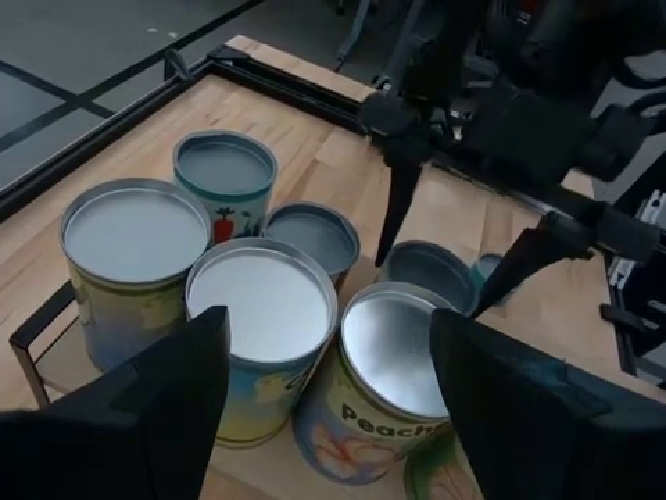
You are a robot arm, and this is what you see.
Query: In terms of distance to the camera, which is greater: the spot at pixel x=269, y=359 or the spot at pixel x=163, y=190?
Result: The spot at pixel x=163, y=190.
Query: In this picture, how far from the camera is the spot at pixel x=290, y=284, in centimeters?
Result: ~19.1cm.
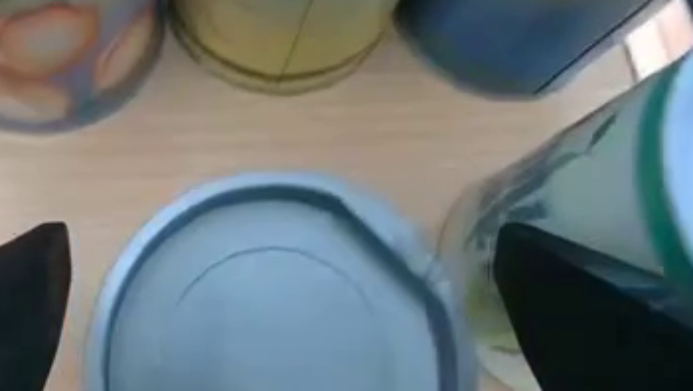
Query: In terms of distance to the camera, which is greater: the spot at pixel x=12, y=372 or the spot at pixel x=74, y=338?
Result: The spot at pixel x=74, y=338.
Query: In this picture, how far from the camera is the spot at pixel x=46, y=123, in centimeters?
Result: ~15.4cm.
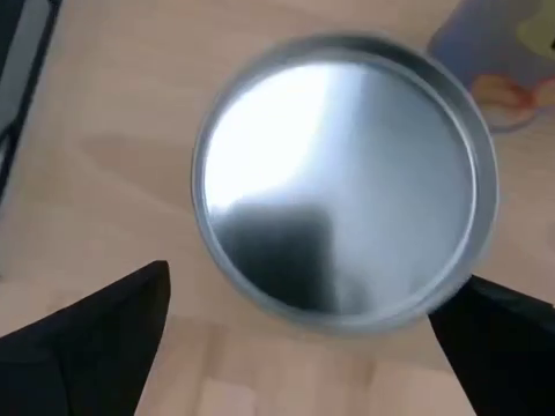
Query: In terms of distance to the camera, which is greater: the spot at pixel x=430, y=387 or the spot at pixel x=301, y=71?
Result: The spot at pixel x=430, y=387.
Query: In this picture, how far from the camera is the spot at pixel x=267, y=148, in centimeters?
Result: ~8.8cm.
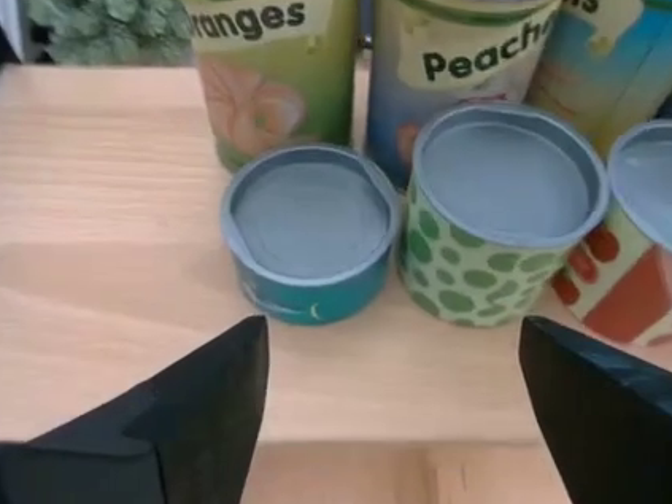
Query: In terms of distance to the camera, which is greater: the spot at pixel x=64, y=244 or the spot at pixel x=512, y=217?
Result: The spot at pixel x=64, y=244.
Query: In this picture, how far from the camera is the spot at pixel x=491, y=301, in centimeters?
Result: ~18.5cm.
